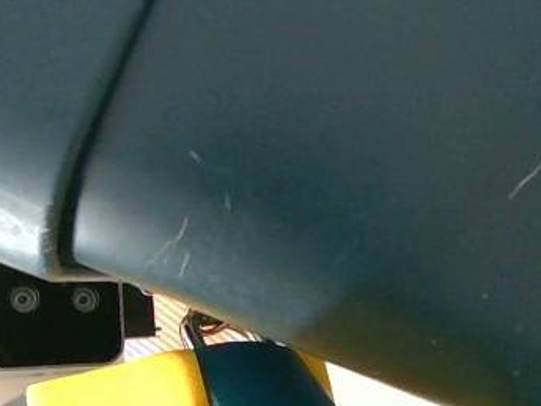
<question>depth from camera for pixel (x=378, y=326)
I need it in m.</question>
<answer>approximately 0.063 metres</answer>
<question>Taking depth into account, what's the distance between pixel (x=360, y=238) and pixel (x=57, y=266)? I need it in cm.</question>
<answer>approximately 3.2 centimetres</answer>
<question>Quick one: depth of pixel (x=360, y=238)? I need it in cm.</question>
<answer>approximately 6.1 centimetres</answer>
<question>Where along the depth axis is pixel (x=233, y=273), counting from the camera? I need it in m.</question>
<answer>approximately 0.063 metres</answer>
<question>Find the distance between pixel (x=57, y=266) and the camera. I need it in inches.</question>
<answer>approximately 2.6 inches</answer>
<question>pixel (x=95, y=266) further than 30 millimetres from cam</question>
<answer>yes</answer>
